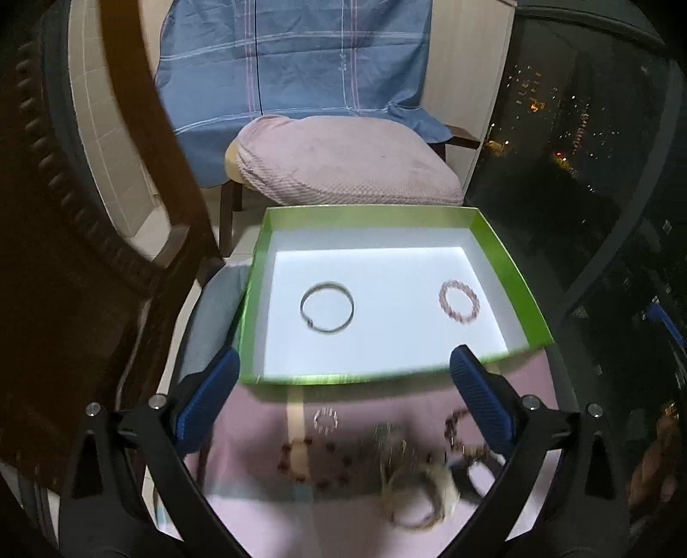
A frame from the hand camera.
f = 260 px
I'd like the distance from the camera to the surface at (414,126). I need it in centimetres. 70.7 cm
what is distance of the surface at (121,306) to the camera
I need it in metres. 0.137 m
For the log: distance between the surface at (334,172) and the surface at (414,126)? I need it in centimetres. 53.1 cm
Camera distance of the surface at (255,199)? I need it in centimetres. 110.6 cm
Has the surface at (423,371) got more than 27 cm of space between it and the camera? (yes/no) No
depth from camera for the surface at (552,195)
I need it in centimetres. 66.0 cm
